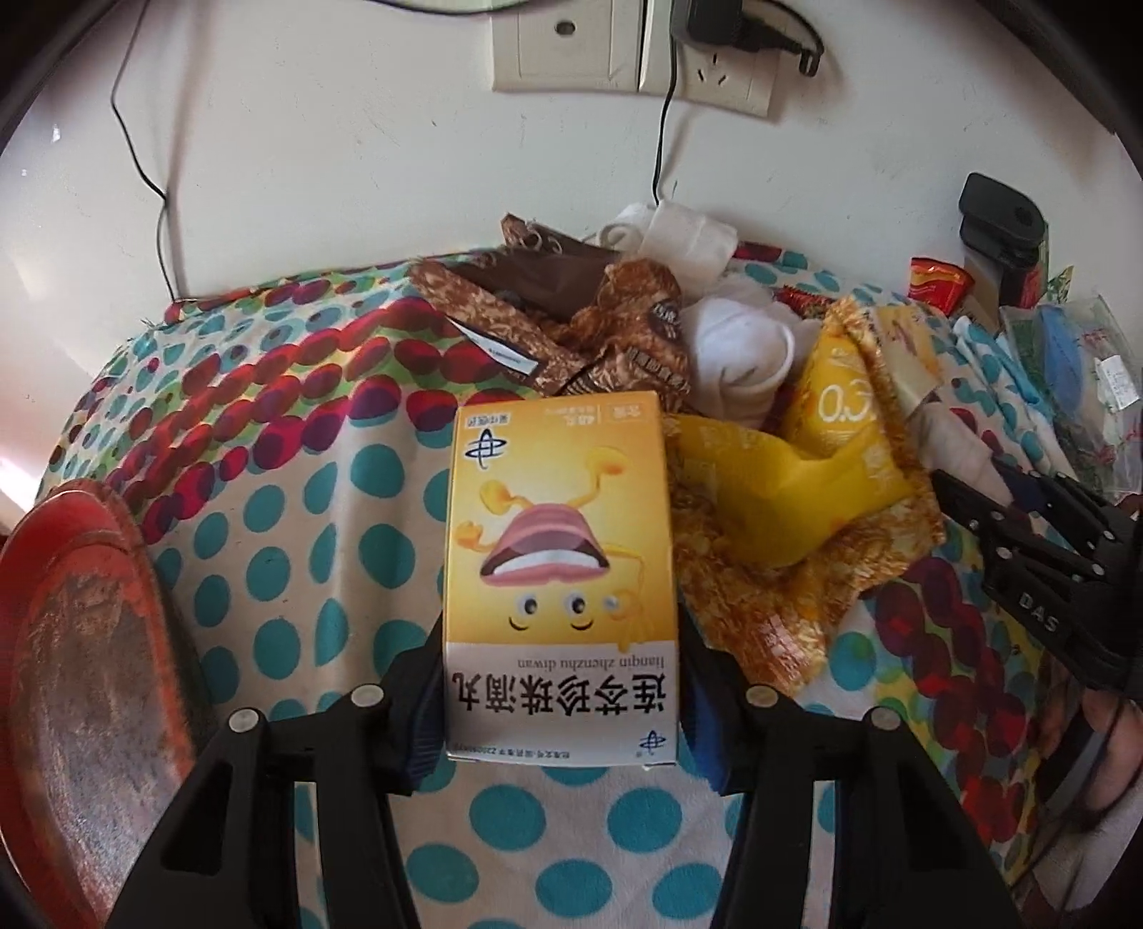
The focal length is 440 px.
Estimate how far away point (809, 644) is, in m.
0.128
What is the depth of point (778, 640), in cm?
13.2
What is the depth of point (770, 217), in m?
0.250
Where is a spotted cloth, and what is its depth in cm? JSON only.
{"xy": [271, 434], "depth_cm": 18.7}
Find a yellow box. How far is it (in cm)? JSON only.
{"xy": [561, 624], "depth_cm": 8.7}
